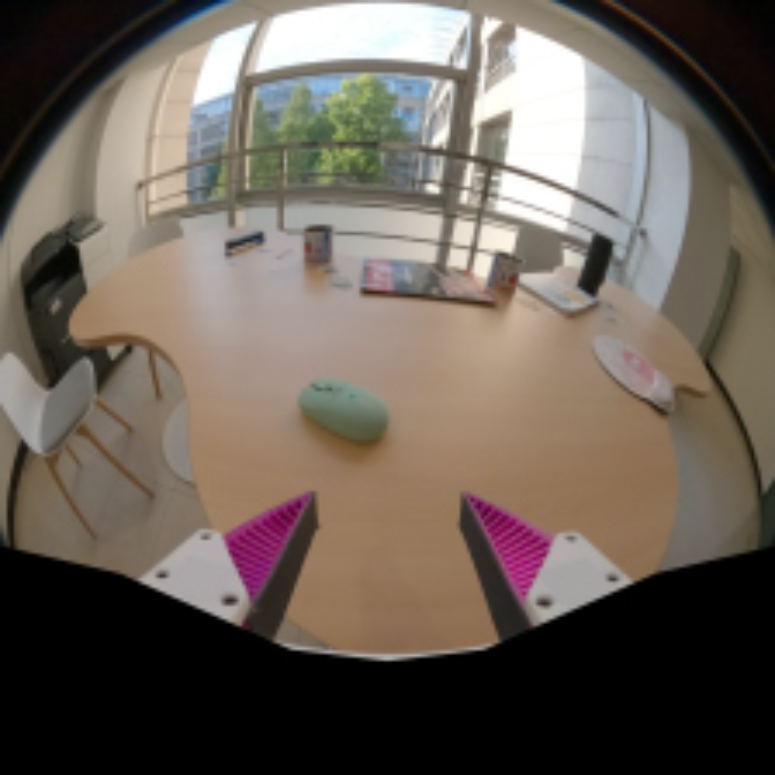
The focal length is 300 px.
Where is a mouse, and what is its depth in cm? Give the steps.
Location: (344, 409)
Endpoints: (332, 433), (355, 387)
Size in the image = √((355 − 332)² + (433 − 387)²) = 51 px
Real size ≈ 5.4 cm
Distance = focal length × real size ÷ size in the image = 300 × 5.4 ÷ 51 = 31.8 cm
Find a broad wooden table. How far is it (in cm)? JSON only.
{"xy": [416, 434], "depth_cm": 31.8}
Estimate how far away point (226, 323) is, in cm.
44.7
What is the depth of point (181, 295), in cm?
52.1
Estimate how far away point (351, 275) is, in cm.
61.8
